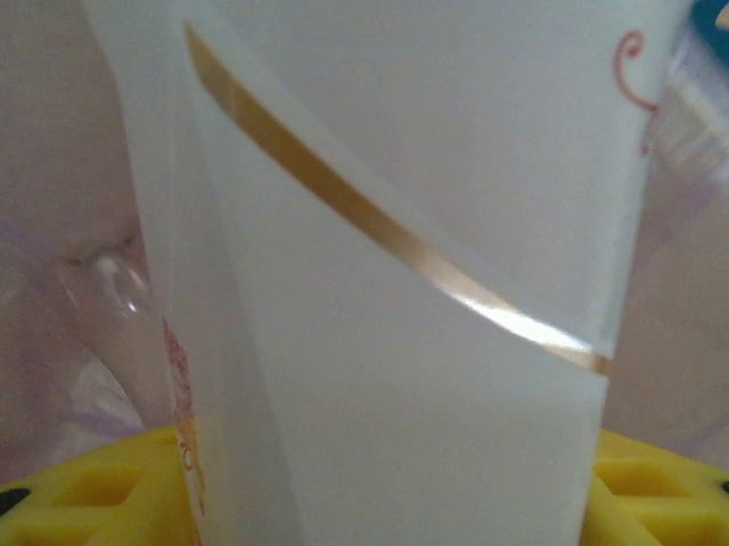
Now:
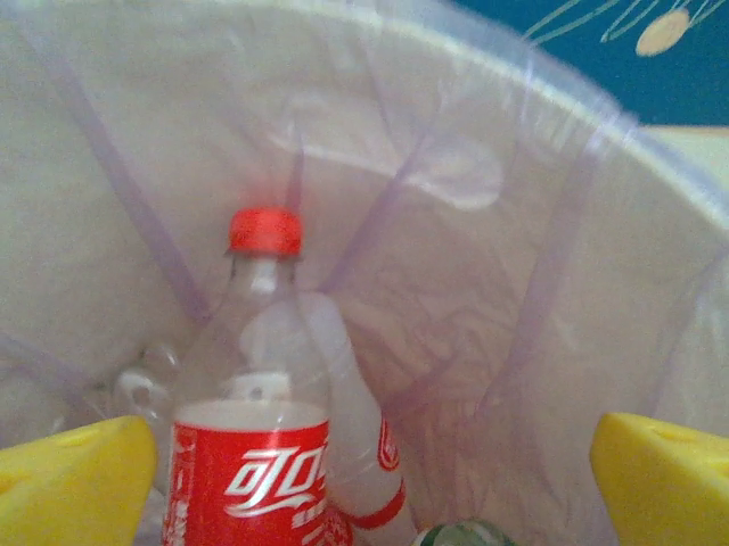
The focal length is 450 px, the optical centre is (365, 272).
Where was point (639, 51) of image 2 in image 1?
[717, 25]
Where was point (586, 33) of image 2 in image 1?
out of view
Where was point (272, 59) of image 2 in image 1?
out of view
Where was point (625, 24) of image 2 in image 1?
out of view
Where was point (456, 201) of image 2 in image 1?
hidden
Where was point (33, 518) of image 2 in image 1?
on the gripper
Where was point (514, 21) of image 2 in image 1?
out of view
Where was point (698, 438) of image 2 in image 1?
on the gripper
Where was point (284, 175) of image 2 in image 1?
hidden
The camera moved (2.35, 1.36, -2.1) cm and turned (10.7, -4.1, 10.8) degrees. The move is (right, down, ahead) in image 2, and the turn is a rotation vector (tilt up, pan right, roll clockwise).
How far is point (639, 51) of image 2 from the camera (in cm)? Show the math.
Same point in image 1: (717, 25)
Lens distortion: small
Without the rotation = (717, 25) rotated by (-10.7, 4.1, -10.8) degrees = (691, 55)
Disparity in x = 691 - 639 = 52 px
Pixels from centre = 691 - 365 = 326 px
Depth = (focal length * move right - pixels from centre * move ahead) / disparity = (450 * 2.35 - 326 * (-2.1)) / 52 = (1057.5 - (-684.6)) / 52 = 1742.1 / 52 = 33.5 cm
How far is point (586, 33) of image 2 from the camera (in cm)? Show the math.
Same point in image 1: out of view, so can't triangulate
Depth ~ 31.7 cm
